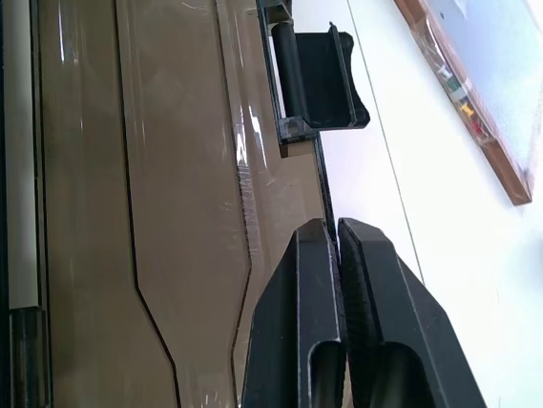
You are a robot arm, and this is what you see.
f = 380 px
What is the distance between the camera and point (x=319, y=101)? 10.8 centimetres
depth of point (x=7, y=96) 11.8 centimetres
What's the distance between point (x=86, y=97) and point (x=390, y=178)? 19.5 centimetres
